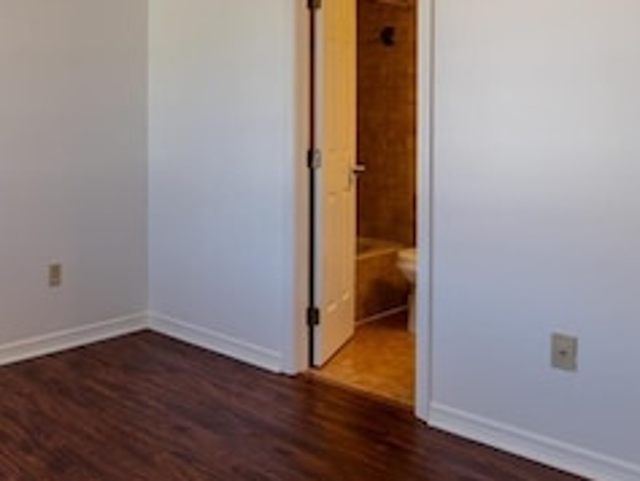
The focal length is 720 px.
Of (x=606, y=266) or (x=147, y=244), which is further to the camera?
(x=147, y=244)

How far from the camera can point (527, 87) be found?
9.48 ft

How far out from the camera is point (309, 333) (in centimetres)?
378

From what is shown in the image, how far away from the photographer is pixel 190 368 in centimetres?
368

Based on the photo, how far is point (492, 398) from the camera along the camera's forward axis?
313 cm

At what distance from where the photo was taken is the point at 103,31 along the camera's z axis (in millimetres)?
3767

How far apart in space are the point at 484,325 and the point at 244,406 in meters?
1.05

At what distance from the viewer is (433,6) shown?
3.02m

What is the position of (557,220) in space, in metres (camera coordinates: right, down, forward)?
(0.82, -0.10, 2.91)

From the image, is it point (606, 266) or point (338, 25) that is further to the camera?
point (338, 25)

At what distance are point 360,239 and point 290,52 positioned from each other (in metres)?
2.04

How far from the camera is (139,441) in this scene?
112 inches

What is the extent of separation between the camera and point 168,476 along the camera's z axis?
2606 millimetres

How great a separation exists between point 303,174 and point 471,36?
1.06 meters

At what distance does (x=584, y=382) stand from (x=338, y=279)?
1.38 meters

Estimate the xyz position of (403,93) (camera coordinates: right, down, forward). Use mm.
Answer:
(538, -1055, 5219)

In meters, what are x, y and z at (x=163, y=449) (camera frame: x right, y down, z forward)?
(-0.62, 0.79, 2.80)

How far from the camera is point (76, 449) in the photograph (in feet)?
8.90

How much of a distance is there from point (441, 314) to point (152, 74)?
2.10 m

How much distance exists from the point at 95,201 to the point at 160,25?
110 centimetres

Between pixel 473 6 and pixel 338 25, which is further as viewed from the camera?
pixel 338 25
